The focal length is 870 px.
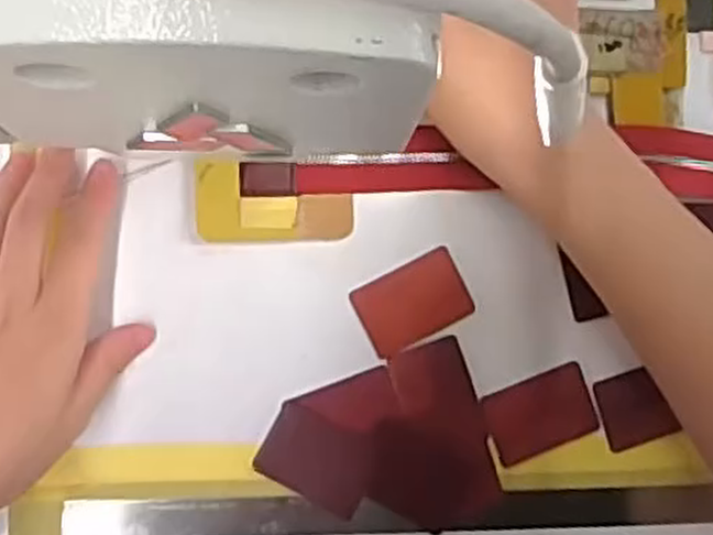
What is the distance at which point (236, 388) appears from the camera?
1.310ft

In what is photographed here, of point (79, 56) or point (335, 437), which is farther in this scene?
point (335, 437)

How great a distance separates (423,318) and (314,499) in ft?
0.32

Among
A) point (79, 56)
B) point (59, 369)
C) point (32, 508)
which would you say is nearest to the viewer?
point (79, 56)

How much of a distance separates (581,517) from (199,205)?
0.29m

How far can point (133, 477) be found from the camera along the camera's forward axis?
39.6 centimetres

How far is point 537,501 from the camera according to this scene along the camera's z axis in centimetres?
52.0

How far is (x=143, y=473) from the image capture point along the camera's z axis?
0.40 metres

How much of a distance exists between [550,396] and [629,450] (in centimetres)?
4.7

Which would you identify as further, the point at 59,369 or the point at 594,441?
the point at 594,441

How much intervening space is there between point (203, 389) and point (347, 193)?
0.11 m

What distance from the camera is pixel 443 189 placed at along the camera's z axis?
0.40 m

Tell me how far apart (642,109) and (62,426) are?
0.30 metres

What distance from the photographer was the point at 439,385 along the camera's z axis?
16.21 inches

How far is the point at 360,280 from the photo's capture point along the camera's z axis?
40.6 cm

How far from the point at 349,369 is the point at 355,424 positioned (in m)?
0.03

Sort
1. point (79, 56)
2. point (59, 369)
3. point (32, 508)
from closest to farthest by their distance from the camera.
point (79, 56), point (59, 369), point (32, 508)

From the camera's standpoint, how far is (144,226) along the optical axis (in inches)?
15.39

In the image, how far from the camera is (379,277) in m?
0.41

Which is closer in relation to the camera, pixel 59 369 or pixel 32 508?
pixel 59 369

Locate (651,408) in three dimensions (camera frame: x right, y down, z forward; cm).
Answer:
(13.9, 6.6, 41.9)

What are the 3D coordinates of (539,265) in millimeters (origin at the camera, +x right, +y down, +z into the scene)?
(88, -1, 419)

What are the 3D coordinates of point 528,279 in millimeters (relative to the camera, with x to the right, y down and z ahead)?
(82, 5, 418)
